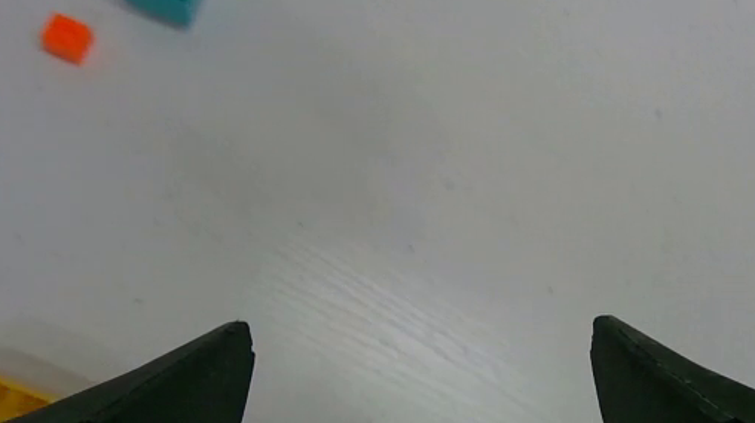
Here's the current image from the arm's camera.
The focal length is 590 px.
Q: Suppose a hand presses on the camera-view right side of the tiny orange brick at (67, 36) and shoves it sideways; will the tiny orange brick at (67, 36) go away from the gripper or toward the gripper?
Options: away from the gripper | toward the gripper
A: away from the gripper
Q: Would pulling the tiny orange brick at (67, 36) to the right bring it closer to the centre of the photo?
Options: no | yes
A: yes
